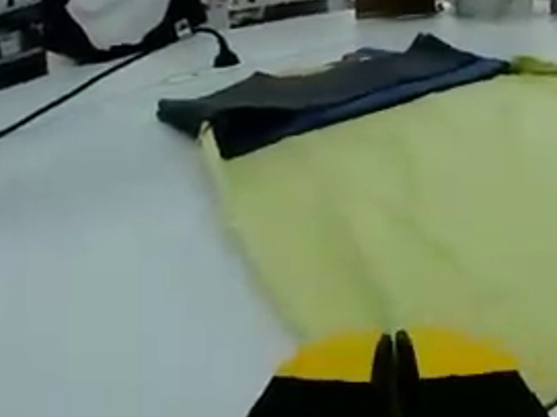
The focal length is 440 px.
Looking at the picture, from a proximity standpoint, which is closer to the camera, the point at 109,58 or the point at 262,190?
the point at 262,190

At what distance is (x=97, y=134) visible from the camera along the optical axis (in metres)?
0.388

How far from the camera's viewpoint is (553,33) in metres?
0.566

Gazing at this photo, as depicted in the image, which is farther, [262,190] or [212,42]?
[212,42]

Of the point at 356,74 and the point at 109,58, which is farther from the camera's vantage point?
the point at 109,58

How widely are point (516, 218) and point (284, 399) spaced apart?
126 mm

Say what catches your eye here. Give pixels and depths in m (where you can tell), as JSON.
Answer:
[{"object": "white table", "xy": [15, 288]}, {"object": "dark blue cloth", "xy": [323, 87], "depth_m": 0.375}, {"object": "yellow-green garment", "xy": [488, 206], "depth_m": 0.172}, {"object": "black cable", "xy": [48, 114]}]

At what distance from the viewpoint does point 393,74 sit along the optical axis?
1.240 ft

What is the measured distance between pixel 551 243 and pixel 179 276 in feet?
0.486

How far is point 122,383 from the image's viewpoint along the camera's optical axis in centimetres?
12.9

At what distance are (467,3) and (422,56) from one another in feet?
1.887

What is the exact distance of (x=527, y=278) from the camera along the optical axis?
5.04 inches

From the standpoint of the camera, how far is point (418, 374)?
89mm

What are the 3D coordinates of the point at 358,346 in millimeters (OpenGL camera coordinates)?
(18, -35, -103)

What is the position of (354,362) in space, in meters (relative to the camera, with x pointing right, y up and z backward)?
(0.016, -0.037, -0.097)

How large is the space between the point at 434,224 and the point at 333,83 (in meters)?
0.247

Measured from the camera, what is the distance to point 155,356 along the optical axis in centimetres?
13.9

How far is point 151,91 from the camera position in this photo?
51.9 centimetres
